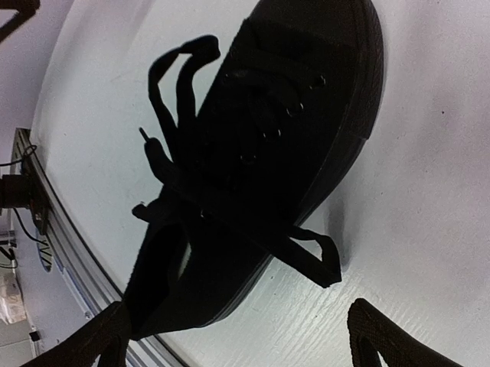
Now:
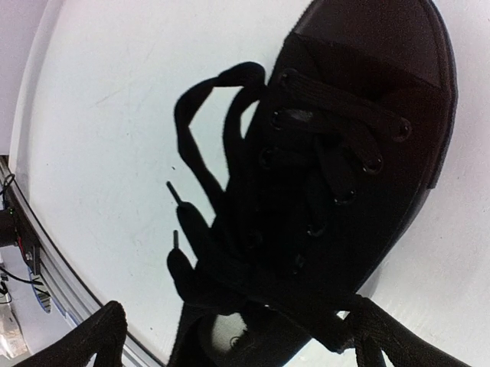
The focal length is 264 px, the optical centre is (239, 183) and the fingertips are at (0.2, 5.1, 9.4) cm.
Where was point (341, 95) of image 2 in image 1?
[270, 59]
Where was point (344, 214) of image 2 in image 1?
[270, 149]
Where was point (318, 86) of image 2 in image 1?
[254, 54]
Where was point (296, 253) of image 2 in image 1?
[227, 174]
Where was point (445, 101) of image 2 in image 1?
[359, 57]
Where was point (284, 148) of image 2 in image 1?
[228, 100]
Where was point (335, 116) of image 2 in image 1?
[265, 74]
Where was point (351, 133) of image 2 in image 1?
[275, 84]
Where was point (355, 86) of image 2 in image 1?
[281, 51]
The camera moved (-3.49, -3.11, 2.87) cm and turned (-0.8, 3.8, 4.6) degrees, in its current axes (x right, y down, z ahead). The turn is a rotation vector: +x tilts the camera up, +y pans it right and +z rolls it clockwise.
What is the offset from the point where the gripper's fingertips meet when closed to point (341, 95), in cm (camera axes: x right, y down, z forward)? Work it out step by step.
Same point in image 1: (270, 59)
Lens distortion: significant, but it mostly cancels in the depth
With the camera's turn undone = (270, 59) rotated by (0.8, -3.8, -4.6) degrees = (242, 54)
Shift in x = 242 − 341 = -99 px
Pixels from centre = 242 − 239 = 3 px
Depth = (focal length × move right − pixels from centre × move ahead) / shift = (264 × (-3.49) − 3 × 2.87) / (-99) = (-921.36 − 8.61) / (-99) = -929.97 / (-99) = 9.4 cm
Right of the camera ≈ 4.0 cm
Down from the camera ≈ -3.4 cm
From the fingertips = (right, down, depth) − fingertips = (4.0, -3.4, 9.4) − (0.2, 5.1, 9.4) = (3.8, -8.5, 0.0) cm
Between the fingers? no
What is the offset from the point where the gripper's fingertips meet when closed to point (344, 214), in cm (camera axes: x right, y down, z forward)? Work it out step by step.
Same point in image 1: (270, 149)
Lens distortion: small
With the camera's turn undone = (270, 149) rotated by (0.8, -3.8, -4.6) degrees = (249, 144)
Shift in x = 249 − 344 = -95 px
Pixels from centre = 249 − 239 = 10 px
Depth = (focal length × move right − pixels from centre × move ahead) / shift = (264 × (-3.49) − 10 × 2.87) / (-95) = (-921.36 − 28.7) / (-95) = -950.06 / (-95) = 10.0 cm
Right of the camera ≈ 4.2 cm
Down from the camera ≈ 1.2 cm
From the fingertips = (right, down, depth) − fingertips = (4.2, 1.2, 10.0) − (0.2, 5.1, 9.4) = (4.0, -3.9, 0.6) cm
Between the fingers? no
